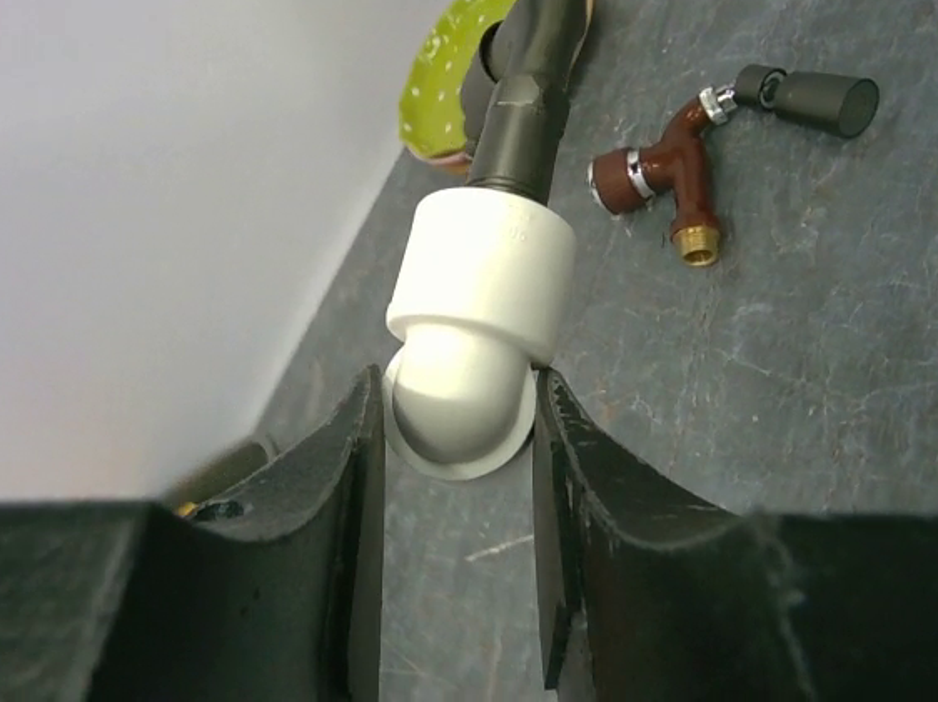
If the white elbow fitting were moved to the other side of the reddish-brown tap, which way would it travel in the picture, left or right?
Right.

Rotate the picture 90 degrees clockwise. Does the white elbow fitting end up above or below the reddish-brown tap?
Above.

If the reddish-brown tap and the white elbow fitting were towed in a line straight toward the camera, would the white elbow fitting be in front?
Yes.

